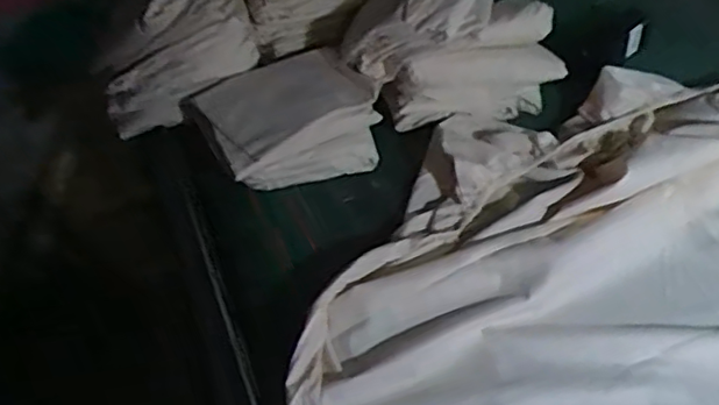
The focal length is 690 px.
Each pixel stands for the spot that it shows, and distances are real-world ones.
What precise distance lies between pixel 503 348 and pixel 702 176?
1.096 feet

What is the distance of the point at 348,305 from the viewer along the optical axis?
786 millimetres

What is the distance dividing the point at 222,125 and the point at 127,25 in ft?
0.740

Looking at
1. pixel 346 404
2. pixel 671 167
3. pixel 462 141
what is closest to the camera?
pixel 346 404

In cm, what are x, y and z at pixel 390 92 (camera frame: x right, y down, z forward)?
(4.5, -16.1, 101.2)

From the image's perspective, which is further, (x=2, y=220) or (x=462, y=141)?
(x=2, y=220)

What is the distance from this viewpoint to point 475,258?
79.8 cm

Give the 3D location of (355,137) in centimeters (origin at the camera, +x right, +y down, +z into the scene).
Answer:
(-0.6, -9.1, 96.9)

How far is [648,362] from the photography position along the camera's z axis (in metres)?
0.718

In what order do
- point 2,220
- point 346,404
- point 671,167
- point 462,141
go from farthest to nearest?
point 2,220
point 462,141
point 671,167
point 346,404

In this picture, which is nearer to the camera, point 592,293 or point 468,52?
point 592,293

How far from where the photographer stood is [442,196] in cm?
91.1

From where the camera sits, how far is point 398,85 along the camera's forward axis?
999 millimetres

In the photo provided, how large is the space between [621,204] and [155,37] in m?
0.697

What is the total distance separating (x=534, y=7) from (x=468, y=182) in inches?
12.36

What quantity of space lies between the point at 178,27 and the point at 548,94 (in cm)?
61.4

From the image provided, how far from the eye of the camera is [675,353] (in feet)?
2.361

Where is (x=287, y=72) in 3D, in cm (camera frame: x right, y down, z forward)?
(-10.9, -19.7, 104.9)

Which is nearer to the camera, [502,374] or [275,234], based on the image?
[502,374]

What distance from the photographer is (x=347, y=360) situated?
772 mm

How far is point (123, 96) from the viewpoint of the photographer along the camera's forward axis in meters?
1.059

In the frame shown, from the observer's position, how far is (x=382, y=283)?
2.582 ft

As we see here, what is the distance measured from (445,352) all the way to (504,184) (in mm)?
253
